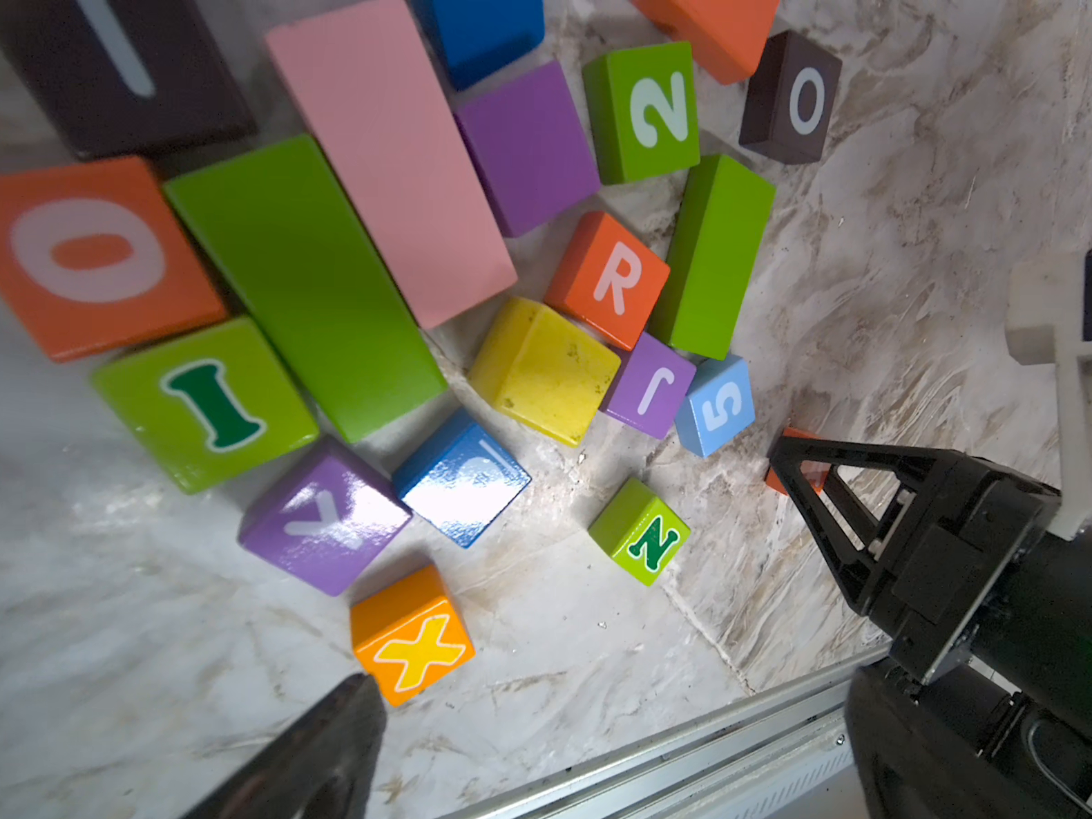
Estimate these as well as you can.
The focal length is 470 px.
Ignore everything else; how wide is the cube at (541, 372)? Use cm. Answer in JSON.
Answer:
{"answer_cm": 3.7}
How broad is the long green block at (730, 197)? Use cm. Answer in JSON.
Answer:
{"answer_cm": 3.2}
